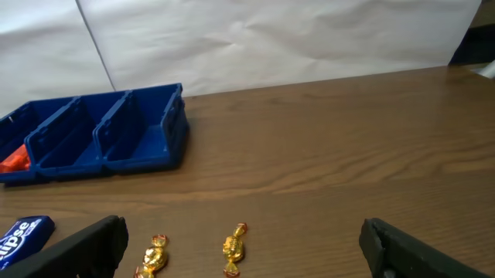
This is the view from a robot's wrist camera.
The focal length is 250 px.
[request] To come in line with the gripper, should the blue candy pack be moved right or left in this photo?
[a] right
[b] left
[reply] [a]
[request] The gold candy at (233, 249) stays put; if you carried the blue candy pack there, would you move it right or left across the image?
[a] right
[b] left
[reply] [a]
